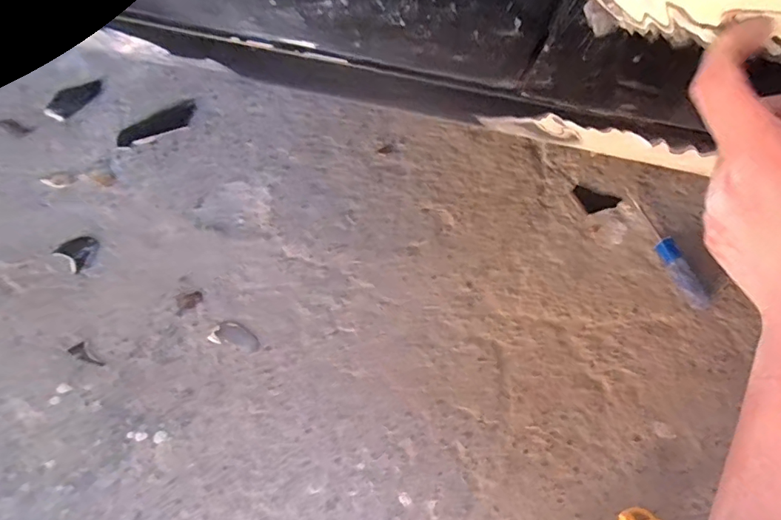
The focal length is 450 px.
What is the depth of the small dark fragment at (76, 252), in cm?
54.4
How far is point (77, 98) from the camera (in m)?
0.646
